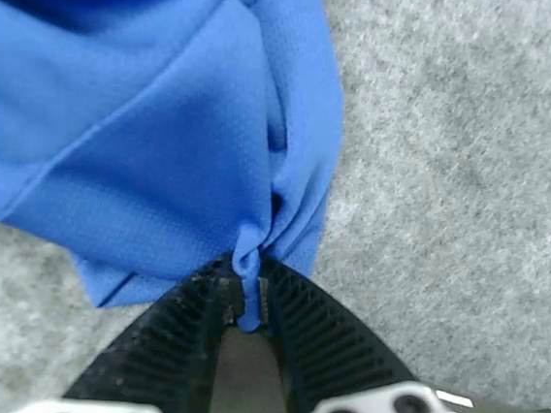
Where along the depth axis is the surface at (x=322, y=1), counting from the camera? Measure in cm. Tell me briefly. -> The depth is 11.7 cm.
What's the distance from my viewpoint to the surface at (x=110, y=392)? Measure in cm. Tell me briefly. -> Roughly 8.3 cm from the viewpoint.
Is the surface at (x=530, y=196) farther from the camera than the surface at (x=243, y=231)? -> Yep.
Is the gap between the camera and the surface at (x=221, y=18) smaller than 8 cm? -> Nope.
